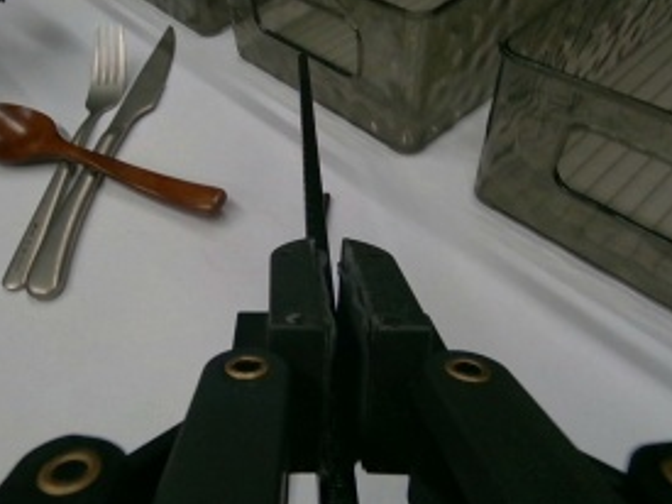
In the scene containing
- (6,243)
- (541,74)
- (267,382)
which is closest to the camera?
(267,382)

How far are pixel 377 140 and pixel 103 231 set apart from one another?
148mm

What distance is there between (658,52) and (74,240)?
0.332m

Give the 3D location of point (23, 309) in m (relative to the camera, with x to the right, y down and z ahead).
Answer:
(-0.142, 0.026, 0.226)

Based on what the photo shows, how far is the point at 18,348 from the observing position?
0.214 m

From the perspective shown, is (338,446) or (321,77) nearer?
(338,446)

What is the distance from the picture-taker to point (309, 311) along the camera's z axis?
7.8 centimetres

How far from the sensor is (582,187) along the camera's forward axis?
0.834 feet

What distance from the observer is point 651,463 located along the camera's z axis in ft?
0.195

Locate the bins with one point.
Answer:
[612,170]

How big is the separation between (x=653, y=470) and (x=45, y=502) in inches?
2.40

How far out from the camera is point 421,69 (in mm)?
236

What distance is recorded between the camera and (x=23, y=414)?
7.70 inches

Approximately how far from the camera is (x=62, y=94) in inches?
12.88

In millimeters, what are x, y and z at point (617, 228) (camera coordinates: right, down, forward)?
(103, -9, 209)

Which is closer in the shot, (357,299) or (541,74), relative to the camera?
(357,299)

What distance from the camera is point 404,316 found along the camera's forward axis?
0.076 metres

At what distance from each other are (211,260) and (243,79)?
0.140m
